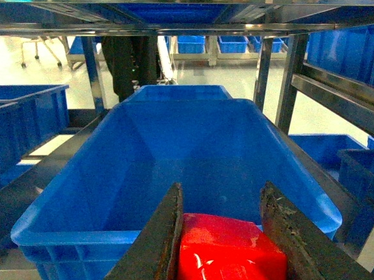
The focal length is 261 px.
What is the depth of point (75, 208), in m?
0.35
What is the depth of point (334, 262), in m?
0.06
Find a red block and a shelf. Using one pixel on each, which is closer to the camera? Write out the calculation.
Red block: at (229, 247), depth ≈ 7.2 cm
Shelf: at (291, 77), depth ≈ 97.6 cm
Depths: 7.2 < 97.6
Closer: red block
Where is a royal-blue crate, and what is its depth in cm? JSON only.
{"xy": [181, 158], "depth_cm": 69.0}
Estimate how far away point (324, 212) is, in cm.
26.6
